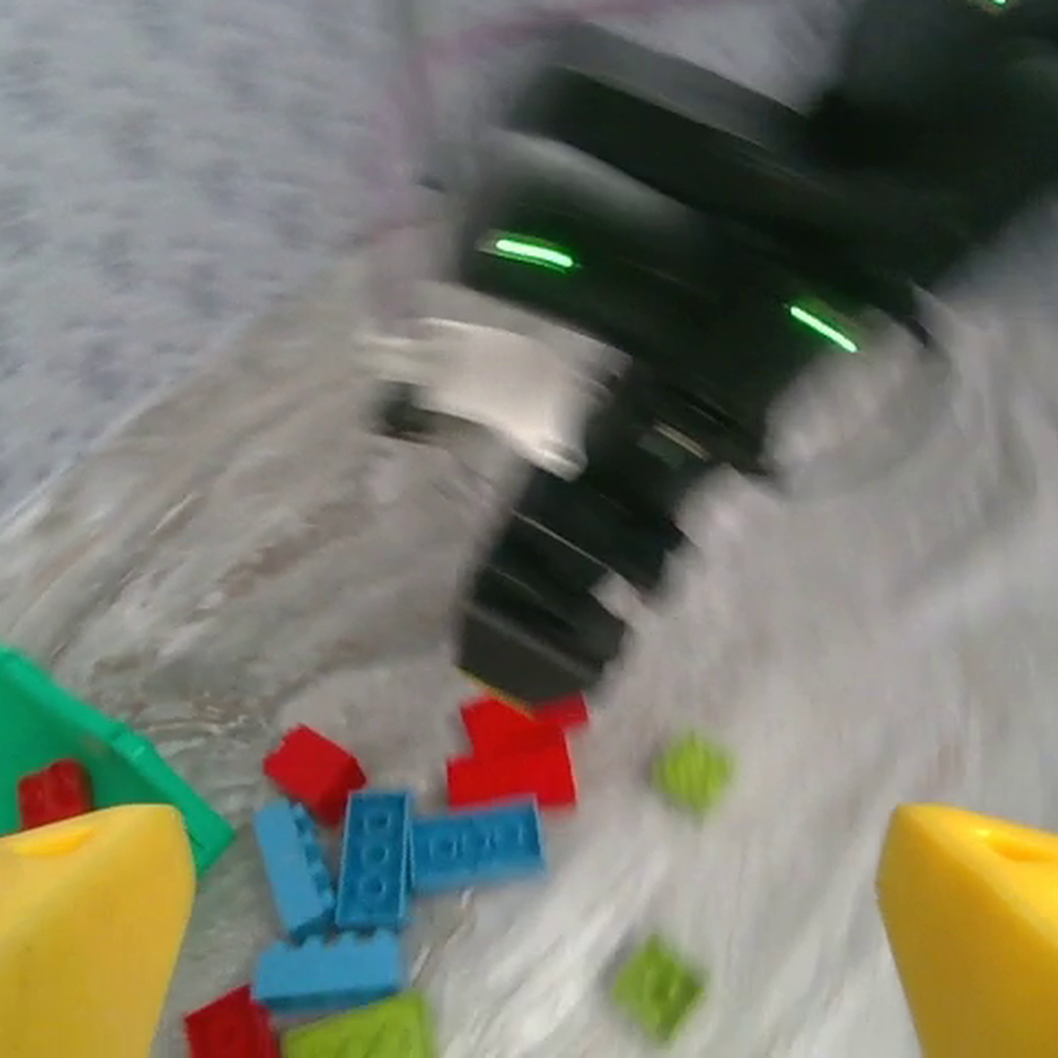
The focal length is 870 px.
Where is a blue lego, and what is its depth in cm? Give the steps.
Position in the image: (477, 847)
Opposite edges: (411, 858), (541, 834)
Apparent size = √((541 − 411)² + (858 − 834)²) = 132 px
Actual size ≈ 6.4 cm
Depth = focal length × actual size / apparent size = 870 × 6.4 / 132 = 42.2 cm
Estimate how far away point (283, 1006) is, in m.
0.381
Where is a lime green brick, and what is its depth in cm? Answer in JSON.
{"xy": [657, 990], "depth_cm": 36.9}
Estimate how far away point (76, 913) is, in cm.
7.3
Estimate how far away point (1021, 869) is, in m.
0.073
